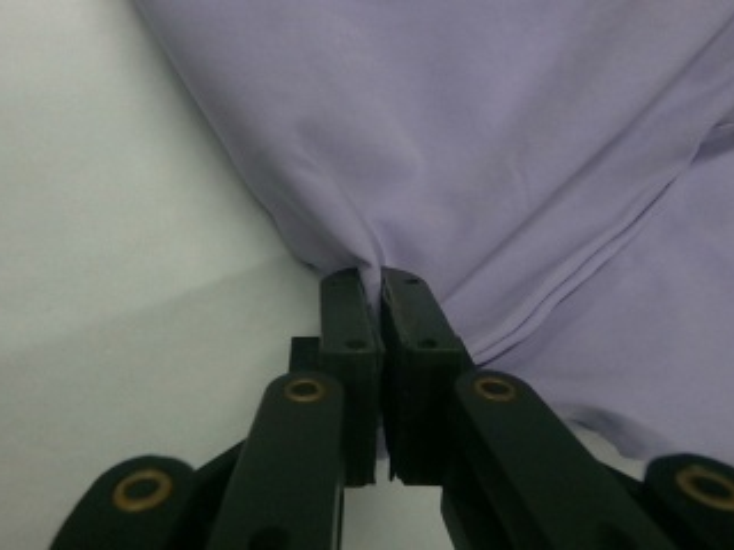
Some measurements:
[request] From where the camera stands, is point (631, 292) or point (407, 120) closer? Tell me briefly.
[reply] point (407, 120)
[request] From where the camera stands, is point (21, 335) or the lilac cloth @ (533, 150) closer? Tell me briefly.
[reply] point (21, 335)
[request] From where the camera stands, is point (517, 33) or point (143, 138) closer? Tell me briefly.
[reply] point (143, 138)
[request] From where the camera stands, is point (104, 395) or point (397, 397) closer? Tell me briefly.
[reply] point (397, 397)
